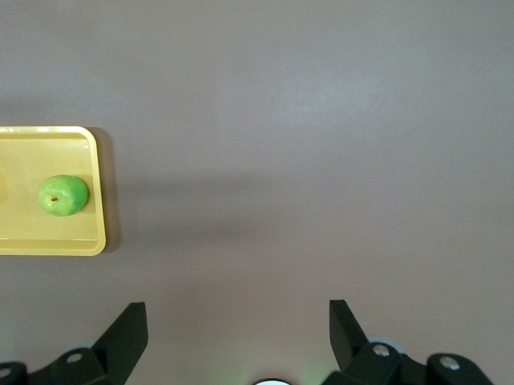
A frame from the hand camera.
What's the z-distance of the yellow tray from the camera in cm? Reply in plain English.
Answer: Close to 62.9 cm.
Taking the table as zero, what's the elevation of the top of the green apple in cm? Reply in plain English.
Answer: Its top is 7.5 cm up.
